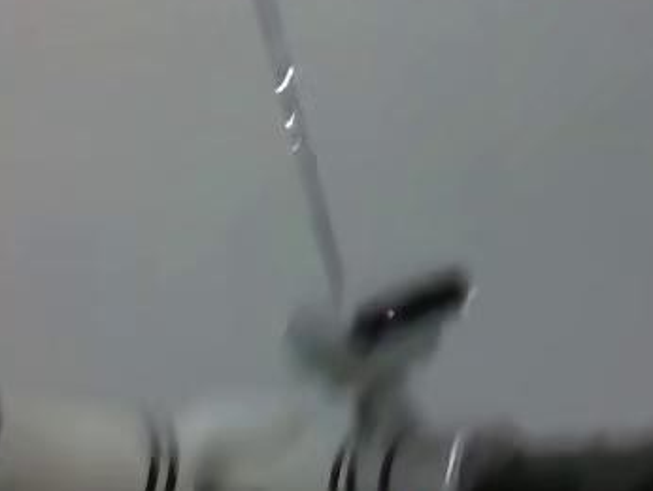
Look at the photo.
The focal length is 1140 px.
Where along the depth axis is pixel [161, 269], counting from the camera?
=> about 83.8 centimetres
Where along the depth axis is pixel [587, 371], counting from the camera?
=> about 85.1 centimetres
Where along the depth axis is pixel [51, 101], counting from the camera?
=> about 84.0 centimetres
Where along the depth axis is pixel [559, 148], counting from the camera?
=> about 86.1 centimetres
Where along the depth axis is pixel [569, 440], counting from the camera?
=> about 84.8 centimetres
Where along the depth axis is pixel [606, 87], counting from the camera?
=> about 86.6 centimetres
